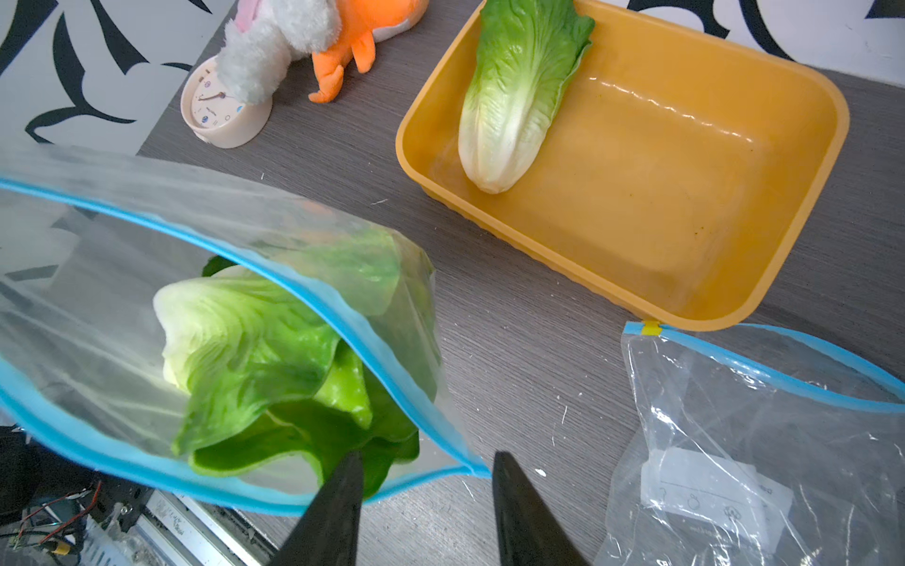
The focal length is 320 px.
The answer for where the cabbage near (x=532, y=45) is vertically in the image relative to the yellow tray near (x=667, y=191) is up.
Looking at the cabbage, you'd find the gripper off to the left in this shot.
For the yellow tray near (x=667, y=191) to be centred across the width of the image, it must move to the left.
